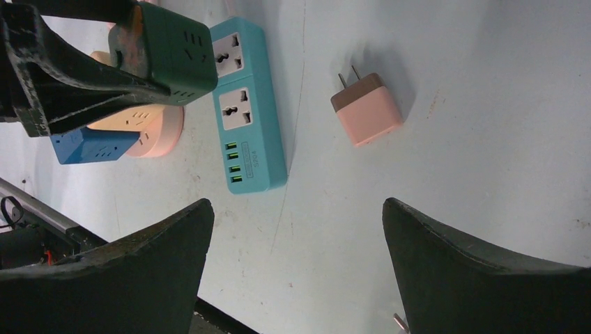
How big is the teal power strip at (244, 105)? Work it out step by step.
True span ≈ 15.5 cm
Endpoints: (231, 18), (258, 191)
Span in pixels = √((258 - 231)² + (191 - 18)²) = 175 px
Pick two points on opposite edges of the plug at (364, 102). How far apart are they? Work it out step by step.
True span ≈ 4.2 cm
Endpoints: (337, 116), (388, 90)
Span in pixels = √((388 - 337)² + (116 - 90)²) = 57 px
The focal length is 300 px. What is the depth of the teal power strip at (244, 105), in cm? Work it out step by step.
Distance from the camera = focal length · true span / span in pixels = 300 · 15.5 / 175 = 26.6 cm
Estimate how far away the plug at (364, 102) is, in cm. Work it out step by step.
Distance from the camera = focal length · true span / span in pixels = 300 · 4.2 / 57 = 22.1 cm
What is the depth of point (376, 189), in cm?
25.2
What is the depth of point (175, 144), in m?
0.353
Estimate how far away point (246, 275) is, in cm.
32.3
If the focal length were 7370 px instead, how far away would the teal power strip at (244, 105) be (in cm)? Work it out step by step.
Distance from the camera = focal length · true span / span in pixels = 7370 · 15.5 / 175 = 652.8 cm
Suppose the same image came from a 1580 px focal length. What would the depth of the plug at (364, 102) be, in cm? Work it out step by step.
Distance from the camera = focal length · true span / span in pixels = 1580 · 4.2 / 57 = 116.4 cm
